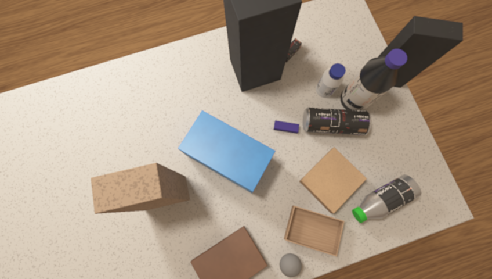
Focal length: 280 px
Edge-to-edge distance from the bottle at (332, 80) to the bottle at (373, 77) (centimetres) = 1.7
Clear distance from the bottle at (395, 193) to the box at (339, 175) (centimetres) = 2.0
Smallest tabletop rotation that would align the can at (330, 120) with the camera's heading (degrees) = 86
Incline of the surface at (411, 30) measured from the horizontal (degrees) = 89
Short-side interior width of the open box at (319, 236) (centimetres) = 6.5
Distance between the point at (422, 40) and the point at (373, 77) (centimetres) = 9.6
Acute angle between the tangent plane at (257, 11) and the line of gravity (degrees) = 89
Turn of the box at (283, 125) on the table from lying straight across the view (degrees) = 9
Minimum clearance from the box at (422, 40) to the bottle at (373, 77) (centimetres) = 1.8
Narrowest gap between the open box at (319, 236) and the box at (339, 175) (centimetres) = 0.8
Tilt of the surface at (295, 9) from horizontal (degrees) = 90
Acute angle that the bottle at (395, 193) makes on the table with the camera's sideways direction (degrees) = 28
